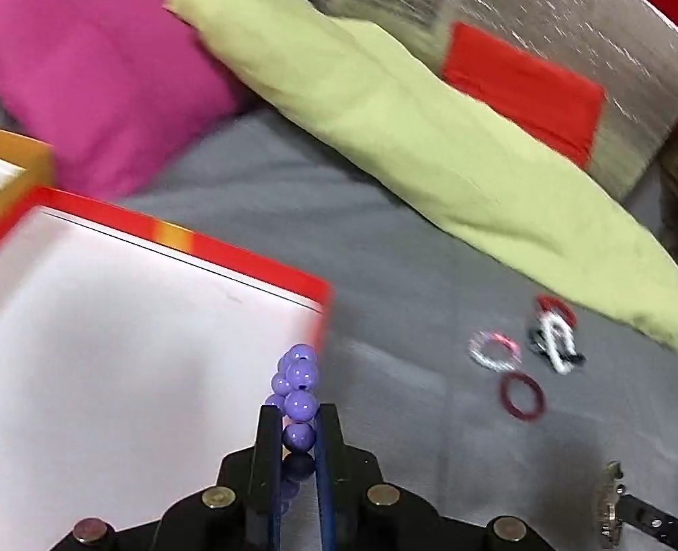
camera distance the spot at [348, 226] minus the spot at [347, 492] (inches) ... 13
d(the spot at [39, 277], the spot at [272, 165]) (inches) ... 11
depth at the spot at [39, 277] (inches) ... 10
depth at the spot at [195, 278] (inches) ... 11
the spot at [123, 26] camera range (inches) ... 13
